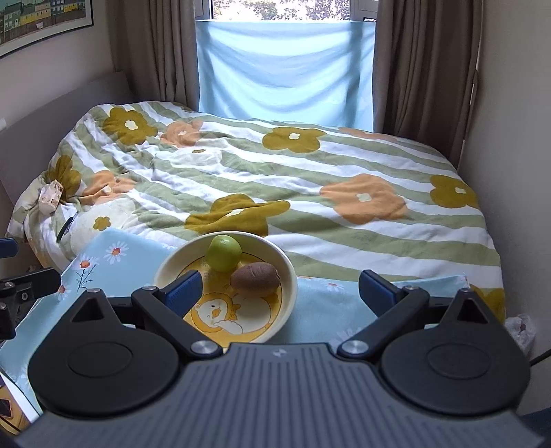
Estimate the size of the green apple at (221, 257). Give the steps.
Actual size: about 5.3 cm
Edge pixels: (215, 270), (232, 237)
Size in the image = sqrt((232 - 215)^2 + (270 - 237)^2) = 37 px
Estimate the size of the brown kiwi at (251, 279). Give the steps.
Actual size: about 6.5 cm
Edge pixels: (230, 280), (279, 279)
Size in the image = sqrt((279 - 230)^2 + (280 - 279)^2) = 49 px
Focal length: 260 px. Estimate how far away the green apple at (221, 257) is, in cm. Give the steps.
Depth = focal length * actual size / size in the image = 260 * 5.3 / 37 = 37.2 cm
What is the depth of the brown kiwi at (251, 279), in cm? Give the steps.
Depth = focal length * actual size / size in the image = 260 * 6.5 / 49 = 34.5 cm
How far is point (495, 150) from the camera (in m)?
0.778
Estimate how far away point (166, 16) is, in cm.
107.2
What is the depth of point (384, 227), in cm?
69.0
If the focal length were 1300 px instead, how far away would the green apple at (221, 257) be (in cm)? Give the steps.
Depth = focal length * actual size / size in the image = 1300 * 5.3 / 37 = 186.2 cm
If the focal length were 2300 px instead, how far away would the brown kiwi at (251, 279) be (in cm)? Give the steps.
Depth = focal length * actual size / size in the image = 2300 * 6.5 / 49 = 305.1 cm
